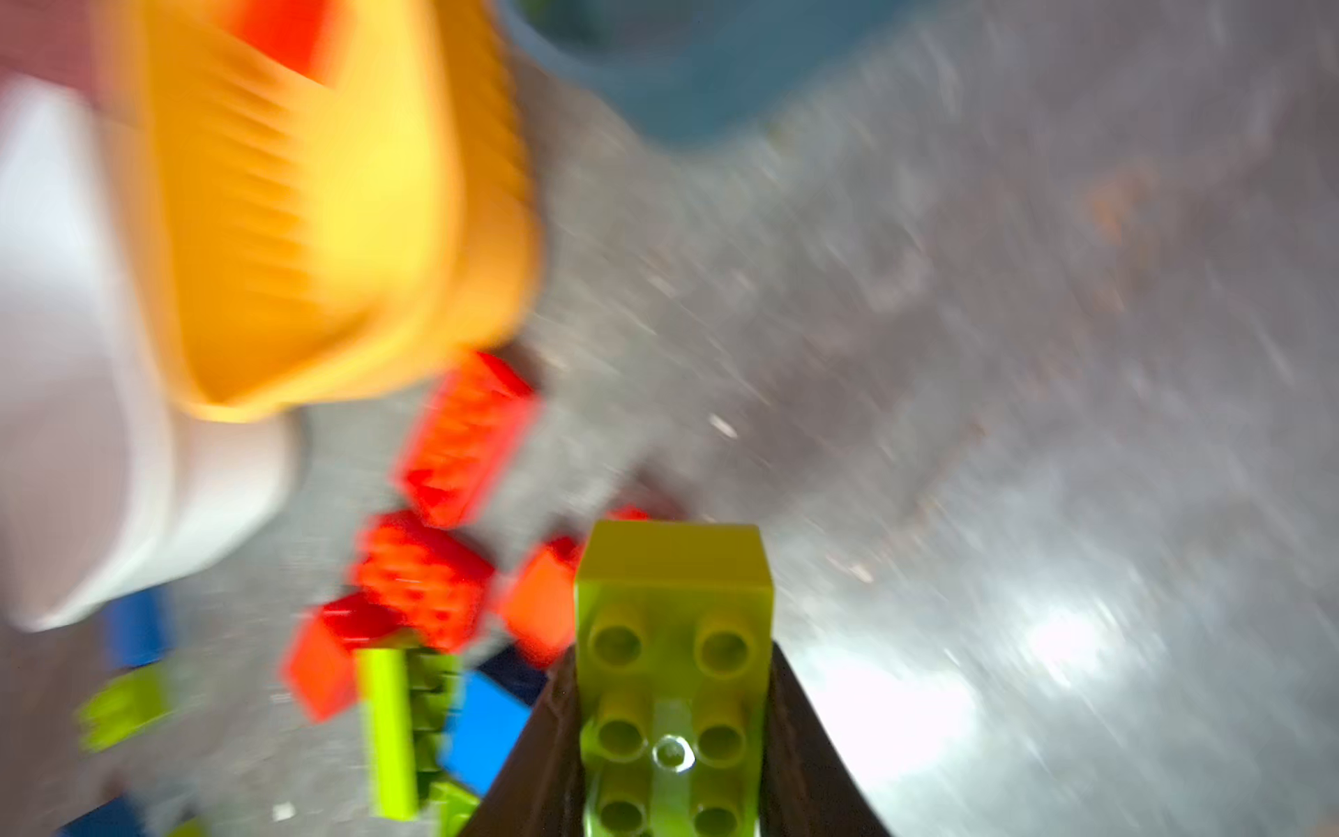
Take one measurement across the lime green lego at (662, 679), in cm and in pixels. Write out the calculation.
Real size ≈ 3.1 cm
Endpoints: (577, 679), (768, 679)
Apparent size = 768 − 577 = 191 px
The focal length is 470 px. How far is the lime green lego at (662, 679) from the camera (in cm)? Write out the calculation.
Distance = focal length × real size / apparent size = 470 × 3.1 / 191 = 7.6 cm
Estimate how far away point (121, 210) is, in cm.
22.0
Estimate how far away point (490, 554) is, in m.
0.215
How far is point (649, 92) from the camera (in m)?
0.126
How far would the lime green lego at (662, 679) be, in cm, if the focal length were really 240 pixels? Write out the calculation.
Distance = focal length × real size / apparent size = 240 × 3.1 / 191 = 3.9 cm
